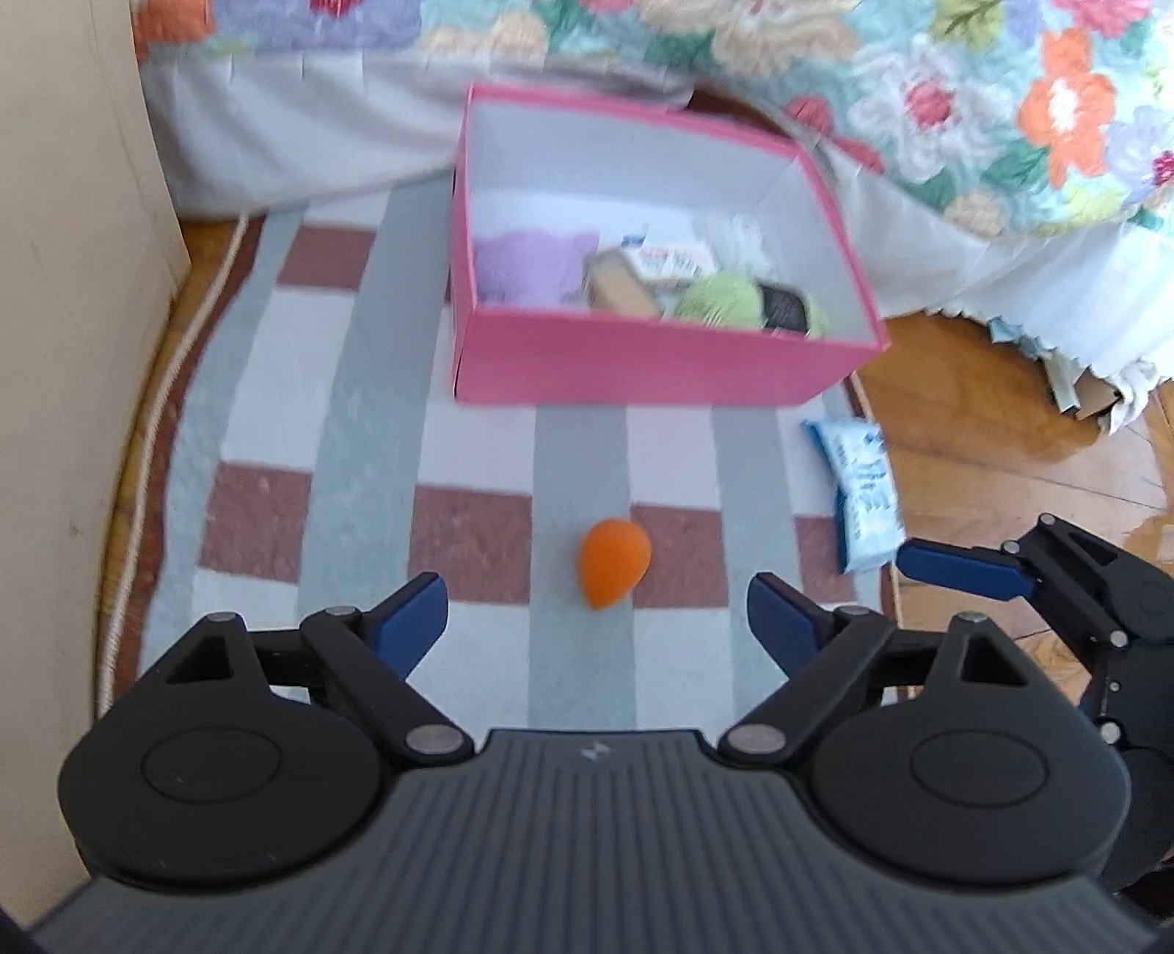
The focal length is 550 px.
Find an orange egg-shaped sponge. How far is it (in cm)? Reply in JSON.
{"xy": [614, 561], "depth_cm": 30.6}
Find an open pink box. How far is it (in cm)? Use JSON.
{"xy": [660, 360], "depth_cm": 32.4}
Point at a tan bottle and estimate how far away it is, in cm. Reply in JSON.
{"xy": [621, 287], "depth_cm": 38.5}
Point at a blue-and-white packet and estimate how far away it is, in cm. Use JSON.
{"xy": [866, 500], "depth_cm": 39.8}
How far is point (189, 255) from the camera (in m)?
0.33
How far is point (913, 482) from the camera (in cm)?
46.6
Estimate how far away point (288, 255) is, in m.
0.35
